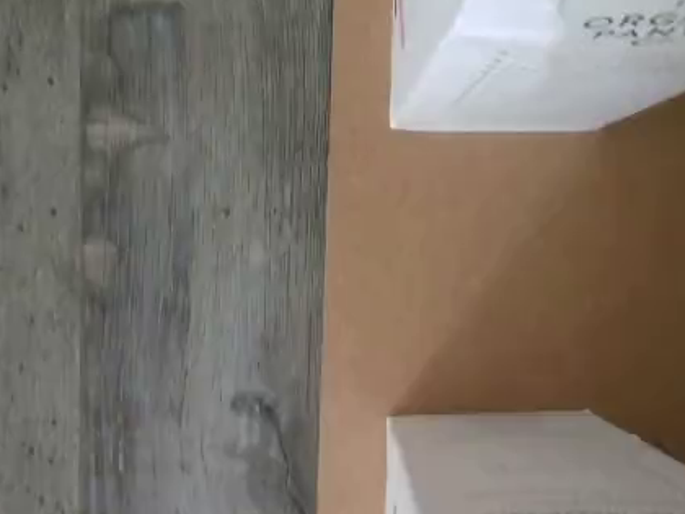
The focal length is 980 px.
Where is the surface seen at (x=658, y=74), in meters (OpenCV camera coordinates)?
(0.063, -0.036, 0.197)

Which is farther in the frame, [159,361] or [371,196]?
[159,361]

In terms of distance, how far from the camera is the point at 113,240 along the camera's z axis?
0.376 m

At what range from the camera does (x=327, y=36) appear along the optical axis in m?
0.380

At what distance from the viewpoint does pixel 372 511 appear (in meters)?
0.308

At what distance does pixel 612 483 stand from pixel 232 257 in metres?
0.208

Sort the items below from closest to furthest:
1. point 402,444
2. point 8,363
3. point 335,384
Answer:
point 402,444, point 335,384, point 8,363

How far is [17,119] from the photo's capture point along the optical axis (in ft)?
1.229

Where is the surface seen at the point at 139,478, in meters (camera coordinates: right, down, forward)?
(-0.078, 0.085, 0.377)

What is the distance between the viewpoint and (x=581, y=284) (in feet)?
1.020

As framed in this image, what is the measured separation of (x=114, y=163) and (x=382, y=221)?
121 millimetres

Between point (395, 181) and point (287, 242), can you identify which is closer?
point (395, 181)

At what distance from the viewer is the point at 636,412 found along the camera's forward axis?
31.1cm

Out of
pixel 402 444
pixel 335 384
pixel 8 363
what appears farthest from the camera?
pixel 8 363

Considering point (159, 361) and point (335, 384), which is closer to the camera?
point (335, 384)

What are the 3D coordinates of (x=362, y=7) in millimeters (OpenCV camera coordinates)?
(6, -78, 311)

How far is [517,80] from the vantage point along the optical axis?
0.209 meters

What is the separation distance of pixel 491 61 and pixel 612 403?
0.159 m

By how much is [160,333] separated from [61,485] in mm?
68

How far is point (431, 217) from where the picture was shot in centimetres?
31.1

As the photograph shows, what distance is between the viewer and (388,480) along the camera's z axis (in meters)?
0.296

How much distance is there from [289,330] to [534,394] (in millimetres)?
108
